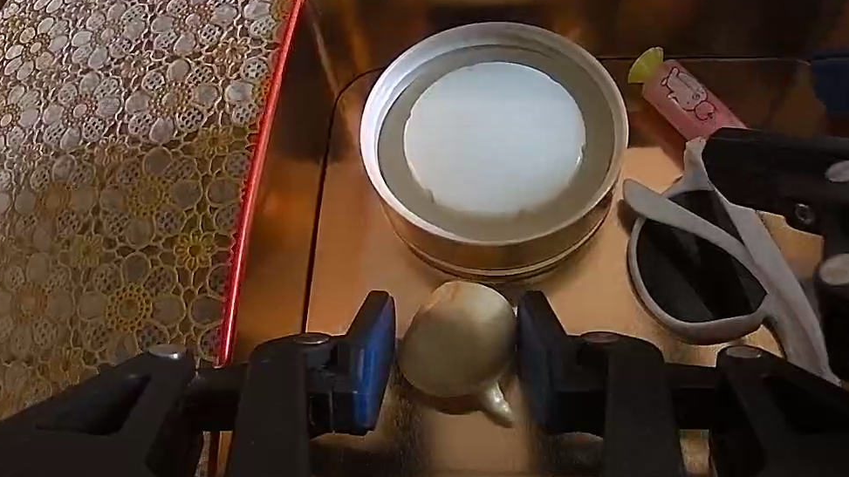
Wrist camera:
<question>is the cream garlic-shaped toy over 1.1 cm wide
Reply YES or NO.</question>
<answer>YES.</answer>
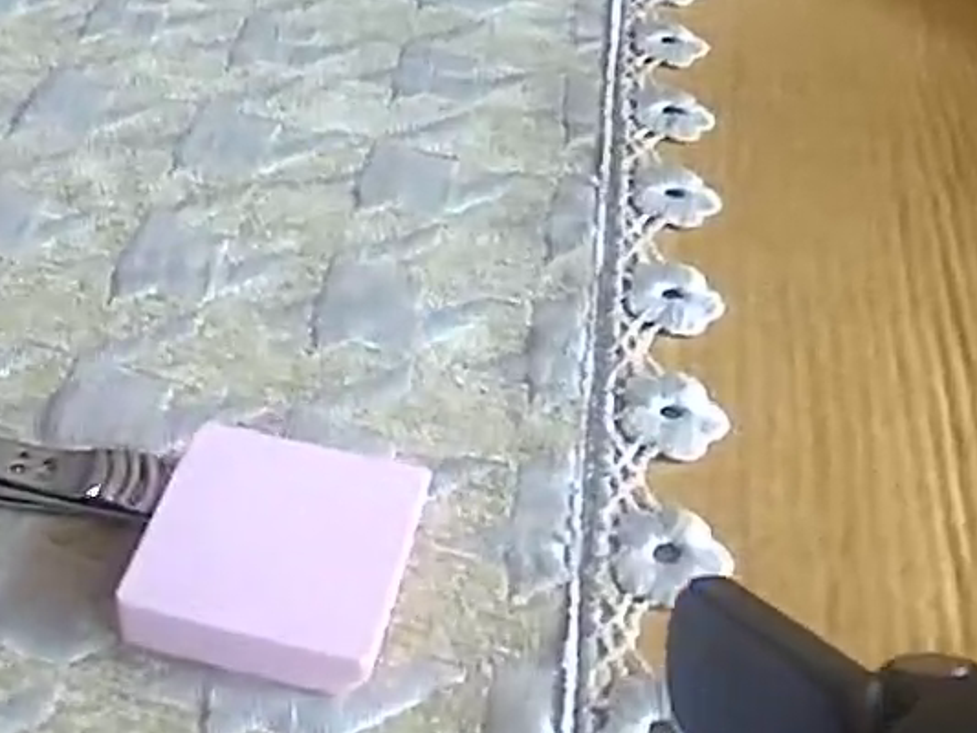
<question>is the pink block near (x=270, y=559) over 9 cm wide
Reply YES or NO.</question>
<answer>NO.</answer>
